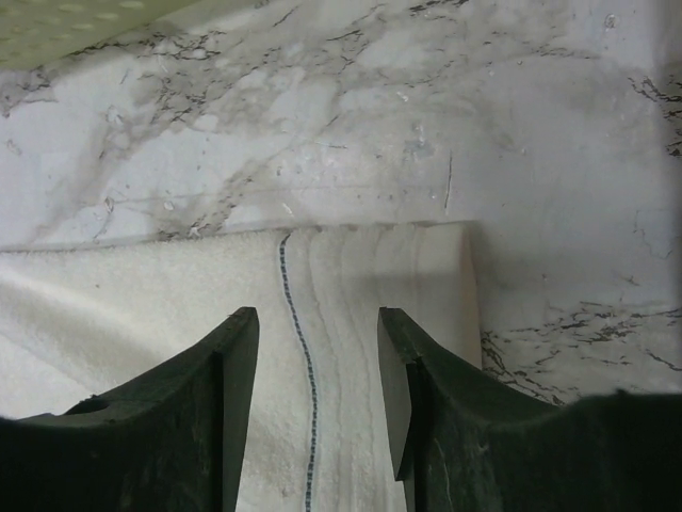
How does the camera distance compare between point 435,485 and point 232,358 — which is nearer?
point 435,485

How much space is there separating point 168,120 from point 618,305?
0.20 metres

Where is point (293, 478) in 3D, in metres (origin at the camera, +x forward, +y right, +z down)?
(0.225, -0.023, 0.109)

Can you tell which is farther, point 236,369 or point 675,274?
point 675,274

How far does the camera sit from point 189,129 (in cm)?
21.0

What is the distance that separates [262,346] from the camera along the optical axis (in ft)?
0.72

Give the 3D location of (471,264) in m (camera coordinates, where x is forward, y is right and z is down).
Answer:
(0.169, 0.048, 0.003)

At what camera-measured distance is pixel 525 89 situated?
150 mm

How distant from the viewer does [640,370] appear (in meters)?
0.15

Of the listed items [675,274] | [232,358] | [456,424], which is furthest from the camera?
[675,274]

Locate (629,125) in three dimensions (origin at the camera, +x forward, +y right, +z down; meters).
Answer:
(0.141, 0.088, -0.040)

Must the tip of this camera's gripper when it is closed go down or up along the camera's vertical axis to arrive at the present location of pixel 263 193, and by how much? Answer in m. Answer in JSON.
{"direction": "up", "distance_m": 0.046}

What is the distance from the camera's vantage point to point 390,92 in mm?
169

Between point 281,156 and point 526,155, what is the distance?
9.5 cm

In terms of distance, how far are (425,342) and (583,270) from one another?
79 mm

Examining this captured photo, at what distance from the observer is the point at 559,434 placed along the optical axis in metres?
0.04

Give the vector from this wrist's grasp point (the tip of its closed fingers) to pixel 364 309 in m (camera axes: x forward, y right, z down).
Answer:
(0.042, 0.017, 0.003)

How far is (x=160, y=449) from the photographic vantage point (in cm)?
6.7

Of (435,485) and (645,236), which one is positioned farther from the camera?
(645,236)

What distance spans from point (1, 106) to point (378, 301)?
24.4 cm

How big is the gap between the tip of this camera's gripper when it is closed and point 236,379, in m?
0.04

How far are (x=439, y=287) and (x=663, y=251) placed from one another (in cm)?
7.2

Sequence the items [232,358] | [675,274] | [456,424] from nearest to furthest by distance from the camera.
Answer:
[456,424] < [232,358] < [675,274]

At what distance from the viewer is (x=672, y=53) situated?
133 mm

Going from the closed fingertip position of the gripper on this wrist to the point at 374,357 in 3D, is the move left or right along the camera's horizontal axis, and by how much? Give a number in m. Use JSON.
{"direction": "right", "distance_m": 0.021}

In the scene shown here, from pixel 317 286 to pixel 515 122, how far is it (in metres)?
0.10

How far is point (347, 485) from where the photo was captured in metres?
0.22
